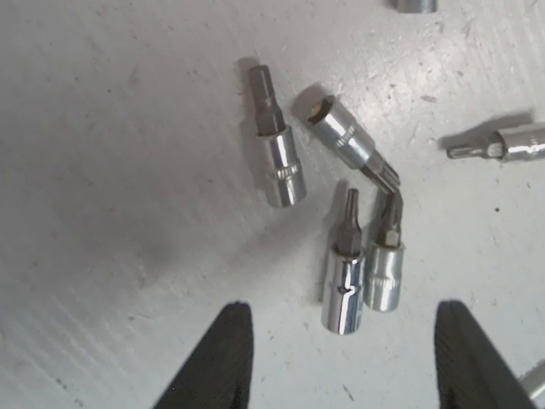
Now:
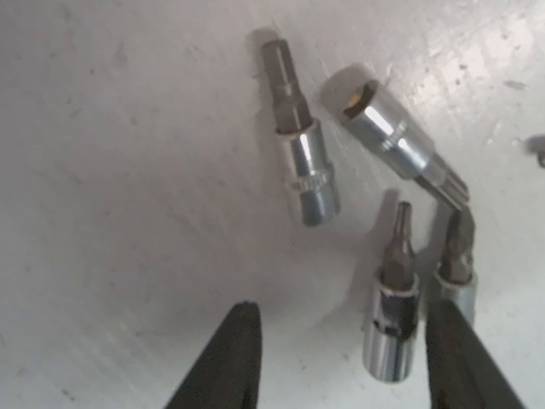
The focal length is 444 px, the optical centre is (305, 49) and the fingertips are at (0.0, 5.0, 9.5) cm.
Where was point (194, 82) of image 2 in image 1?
[191, 98]
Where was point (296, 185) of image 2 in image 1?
[274, 174]
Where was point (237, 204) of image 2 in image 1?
[221, 197]
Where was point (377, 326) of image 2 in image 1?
[332, 287]
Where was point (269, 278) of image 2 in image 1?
[245, 259]
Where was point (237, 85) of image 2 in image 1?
[226, 100]
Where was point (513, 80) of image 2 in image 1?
[427, 95]
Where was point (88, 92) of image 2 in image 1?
[104, 107]
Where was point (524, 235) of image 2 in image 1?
[439, 213]
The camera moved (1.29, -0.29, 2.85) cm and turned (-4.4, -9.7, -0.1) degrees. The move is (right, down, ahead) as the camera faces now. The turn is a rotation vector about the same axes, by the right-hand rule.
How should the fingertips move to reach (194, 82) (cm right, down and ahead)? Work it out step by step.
In image 1: (191, 98)
Lens distortion: small
With the camera's turn undone = (191, 98) rotated by (4.4, 9.7, 0.1) degrees = (269, 63)
Shift in x = 269 − 194 = 75 px
Pixels from centre = 269 − 305 = -36 px
Depth = (focal length × move right − pixels from centre × move ahead) / shift = (444 × 1.29 − (-36) × 2.85) / 75 = (572.76 − (-102.6)) / 75 = 675.36 / 75 = 9.0 cm
Right of the camera = (x − centre x) × depth / focal length = (194 − 305) × 9.0 / 444 = -2.2 cm
Down from the camera = (y − centre y) × depth / focal length = (82 − 49) × 9.0 / 444 = 0.7 cm
Offset = (right, down, depth) − fingertips = (-2.2, 0.7, 9.0) − (0.0, 5.0, 9.5) = (-2.2, -4.3, -0.5) cm
Would the fingertips close on that exact spot? no
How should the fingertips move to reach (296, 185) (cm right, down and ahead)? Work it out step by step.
In image 1: (274, 174)
Lens distortion: small
With the camera's turn undone = (274, 174) rotated by (4.4, 9.7, 0.1) degrees = (349, 138)
Shift in x = 349 − 296 = 53 px
Pixels from centre = 349 − 305 = 44 px
Depth = (focal length × move right − pixels from centre × move ahead) / shift = (444 × 1.29 − 44 × 2.85) / 53 = (572.76 − 125.4) / 53 = 447.36 / 53 = 8.4 cm
Right of the camera ≈ -0.2 cm
Down from the camera ≈ 2.4 cm
Offset = (right, down, depth) − fingertips = (-0.2, 2.4, 8.4) − (0.0, 5.0, 9.5) = (-0.2, -2.6, -1.1) cm
Would the fingertips close on that exact spot? no
